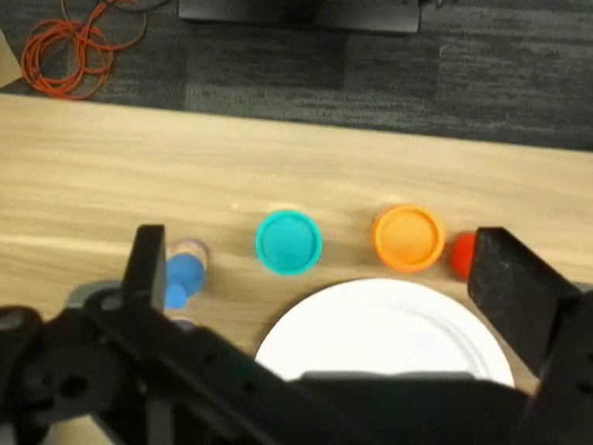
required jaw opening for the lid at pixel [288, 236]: 5.0 centimeters
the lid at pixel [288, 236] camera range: 43.7 centimeters
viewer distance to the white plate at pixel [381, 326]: 48.9 centimeters
